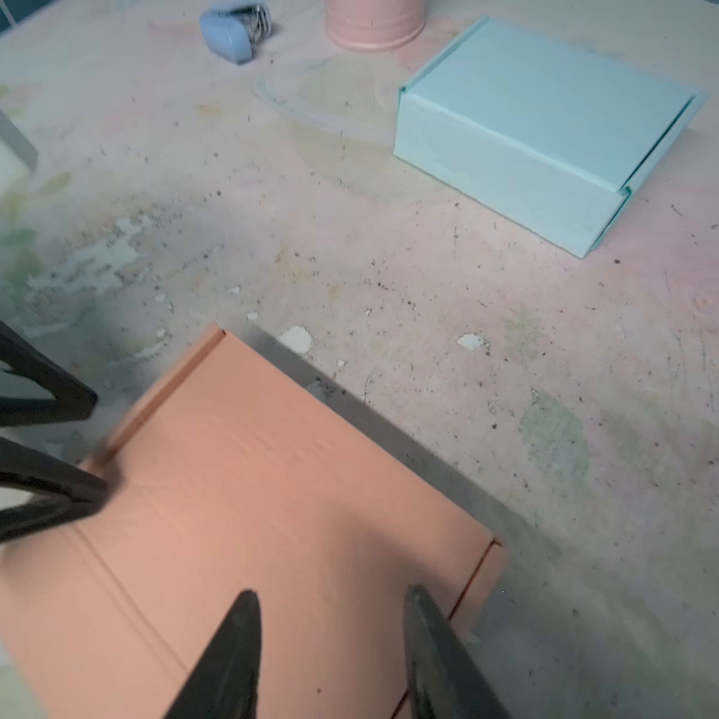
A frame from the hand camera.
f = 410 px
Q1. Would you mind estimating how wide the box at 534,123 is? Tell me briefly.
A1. Width-wise, the box at 534,123 comes in at 6.0in.

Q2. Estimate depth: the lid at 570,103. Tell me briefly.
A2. Measured from the camera, the lid at 570,103 is 9.8in away.

